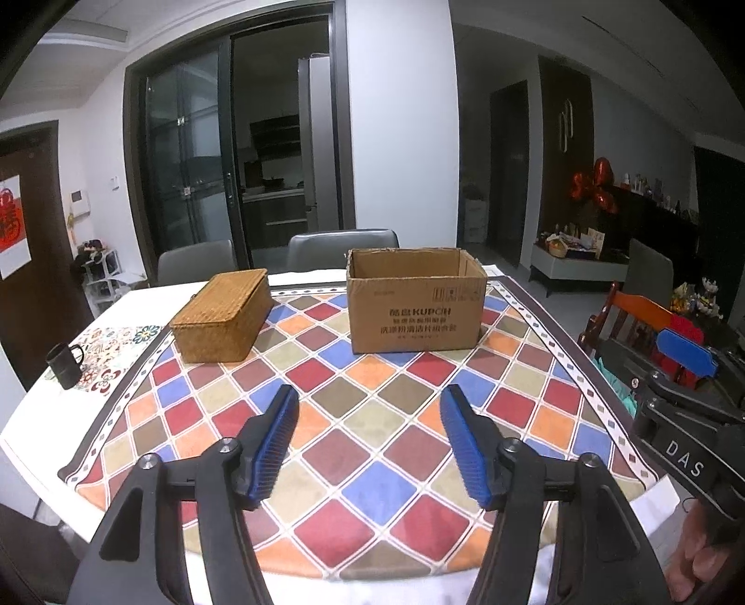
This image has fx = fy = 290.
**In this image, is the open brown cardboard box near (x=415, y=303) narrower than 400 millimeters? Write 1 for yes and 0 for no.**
1

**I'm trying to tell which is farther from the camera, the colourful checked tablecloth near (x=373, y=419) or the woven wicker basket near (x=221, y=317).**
the woven wicker basket

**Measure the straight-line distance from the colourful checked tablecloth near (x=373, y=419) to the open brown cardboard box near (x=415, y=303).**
195 millimeters

